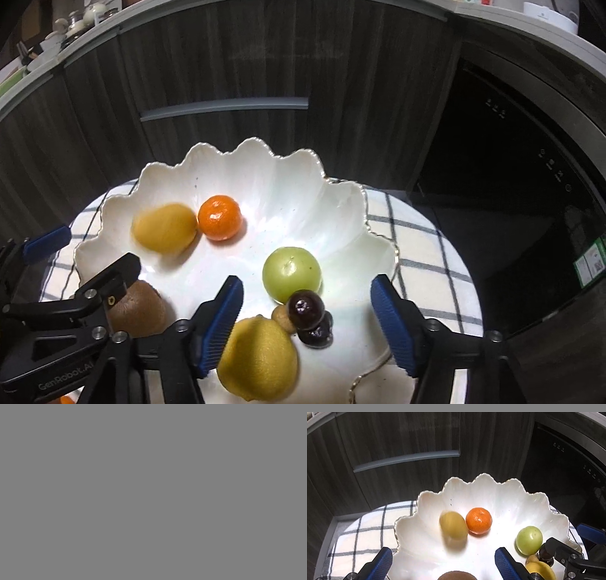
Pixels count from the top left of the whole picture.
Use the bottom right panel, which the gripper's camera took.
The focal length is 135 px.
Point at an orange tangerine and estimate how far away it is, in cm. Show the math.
Position in the image: (478, 520)
Edge pixels: (475, 507), (483, 534)
Apparent size = sqrt((483 - 475)^2 + (534 - 507)^2) = 28 px
Real size: about 4.7 cm
Depth = focal length * real size / apparent size = 135 * 4.7 / 28 = 22.7 cm
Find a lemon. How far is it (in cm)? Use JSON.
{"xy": [541, 570], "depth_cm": 12.6}
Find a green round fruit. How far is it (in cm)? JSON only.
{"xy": [529, 540], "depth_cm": 17.3}
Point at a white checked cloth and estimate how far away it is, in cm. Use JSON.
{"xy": [357, 537], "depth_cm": 23.9}
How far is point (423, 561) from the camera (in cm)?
18.4
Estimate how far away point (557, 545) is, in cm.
10.7
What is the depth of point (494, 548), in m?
0.211
